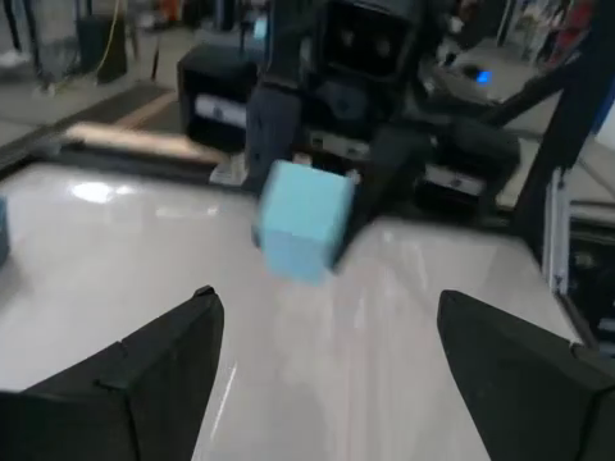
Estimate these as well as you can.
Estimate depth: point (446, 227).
584 millimetres
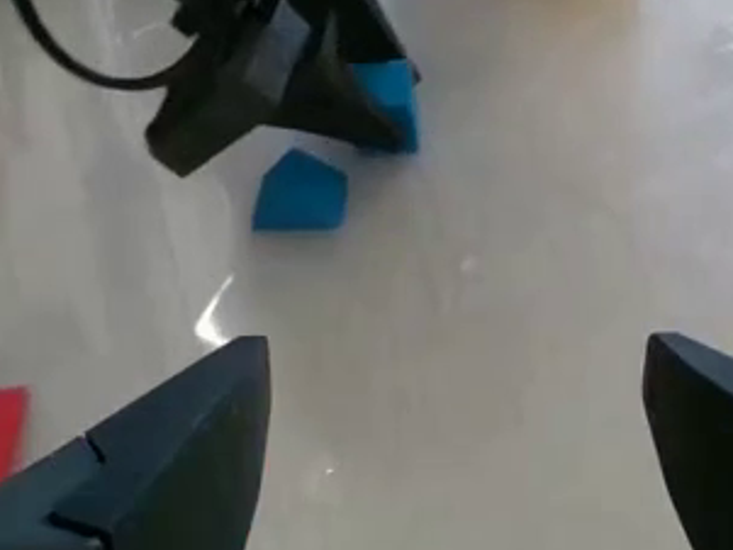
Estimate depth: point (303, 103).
315 millimetres
